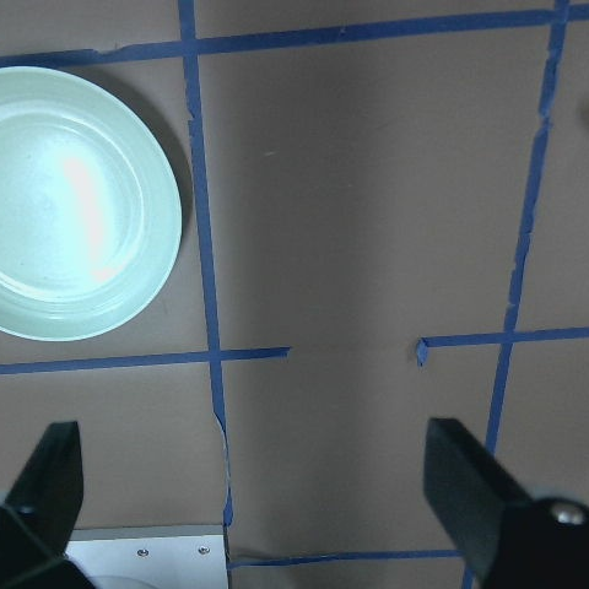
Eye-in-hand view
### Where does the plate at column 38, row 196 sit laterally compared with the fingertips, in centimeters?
Left by 14.1 cm.

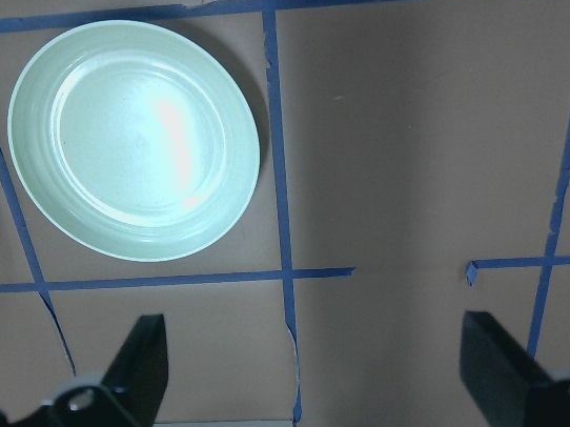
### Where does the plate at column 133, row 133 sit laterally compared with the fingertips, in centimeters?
Left by 13.3 cm.

